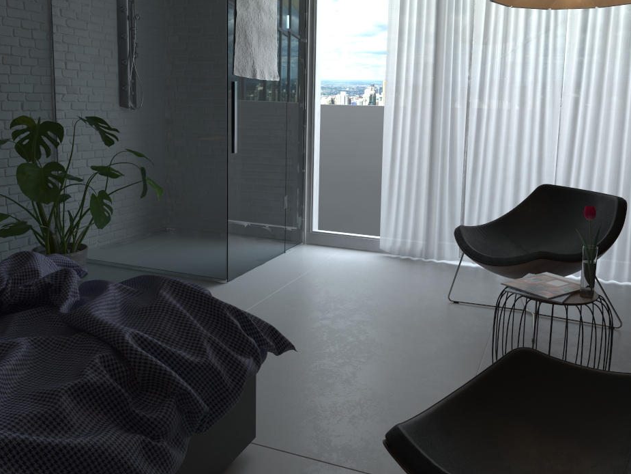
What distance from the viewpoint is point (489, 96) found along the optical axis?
408 cm

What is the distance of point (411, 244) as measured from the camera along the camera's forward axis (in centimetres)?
456

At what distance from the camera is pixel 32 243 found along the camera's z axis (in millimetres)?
4176

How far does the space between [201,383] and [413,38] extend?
11.2ft

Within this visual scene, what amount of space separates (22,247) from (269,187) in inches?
67.1

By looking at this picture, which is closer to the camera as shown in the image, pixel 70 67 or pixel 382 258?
pixel 70 67

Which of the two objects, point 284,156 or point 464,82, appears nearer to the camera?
point 464,82

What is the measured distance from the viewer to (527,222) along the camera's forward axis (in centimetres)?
363

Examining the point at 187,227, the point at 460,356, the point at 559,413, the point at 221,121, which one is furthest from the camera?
the point at 187,227

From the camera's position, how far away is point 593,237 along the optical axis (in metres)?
3.27

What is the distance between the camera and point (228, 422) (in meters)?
1.92

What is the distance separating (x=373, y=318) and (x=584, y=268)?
1278mm

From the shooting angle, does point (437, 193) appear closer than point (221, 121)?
No

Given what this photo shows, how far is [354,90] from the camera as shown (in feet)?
15.1

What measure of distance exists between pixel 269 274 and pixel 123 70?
1.65 meters

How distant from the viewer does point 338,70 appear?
4.61 meters

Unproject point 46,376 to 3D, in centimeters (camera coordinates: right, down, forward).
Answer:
(-60, 31, 138)

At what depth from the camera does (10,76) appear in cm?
382

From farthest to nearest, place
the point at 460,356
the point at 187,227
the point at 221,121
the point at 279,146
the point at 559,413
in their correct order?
the point at 279,146, the point at 187,227, the point at 221,121, the point at 460,356, the point at 559,413

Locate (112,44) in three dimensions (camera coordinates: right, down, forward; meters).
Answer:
(-1.34, -1.26, 3.88)

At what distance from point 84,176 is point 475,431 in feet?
11.1

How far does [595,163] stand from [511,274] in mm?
1356

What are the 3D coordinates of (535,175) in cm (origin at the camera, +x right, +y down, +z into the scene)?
(152, -42, 411)
